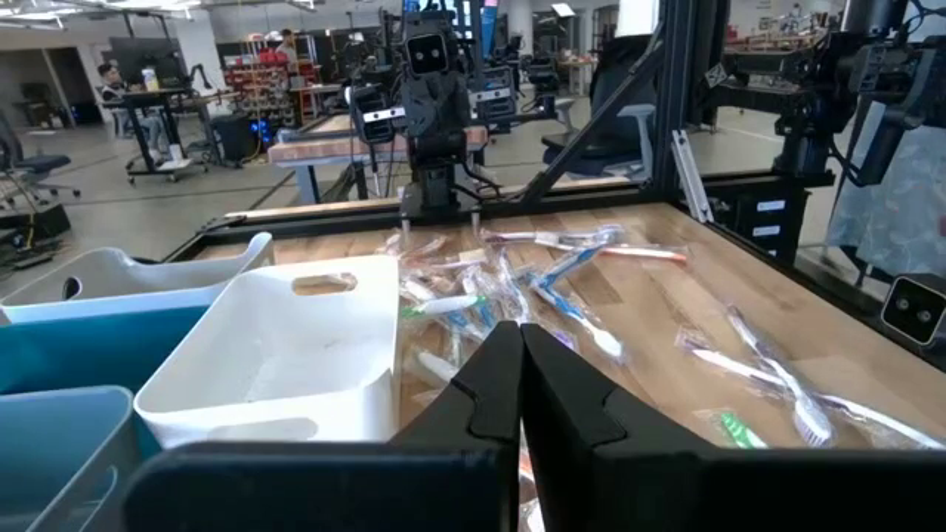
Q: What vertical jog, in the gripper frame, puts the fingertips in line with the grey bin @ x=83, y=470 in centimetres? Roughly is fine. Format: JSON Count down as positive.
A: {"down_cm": 11}
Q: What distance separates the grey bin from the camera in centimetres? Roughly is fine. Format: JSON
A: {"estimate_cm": 22}
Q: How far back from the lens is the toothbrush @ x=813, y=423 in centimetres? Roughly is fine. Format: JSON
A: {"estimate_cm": 29}
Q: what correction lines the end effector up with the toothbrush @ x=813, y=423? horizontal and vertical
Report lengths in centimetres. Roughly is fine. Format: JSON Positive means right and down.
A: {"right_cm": 20, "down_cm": 13}
